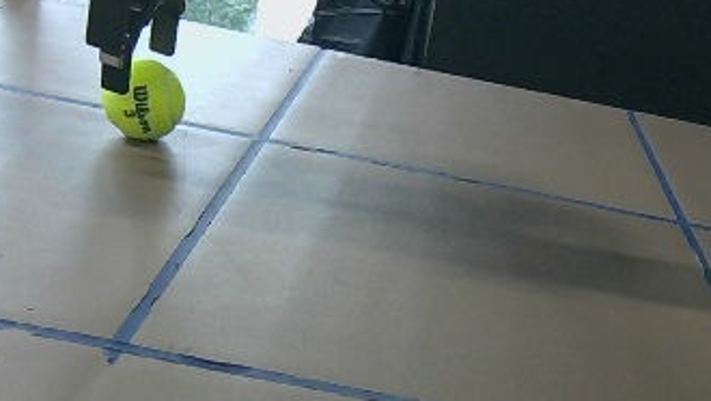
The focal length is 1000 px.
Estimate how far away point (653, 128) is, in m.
1.240
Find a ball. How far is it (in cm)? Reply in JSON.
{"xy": [145, 113], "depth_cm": 82.8}
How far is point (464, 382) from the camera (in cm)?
59.6
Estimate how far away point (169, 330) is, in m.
0.584
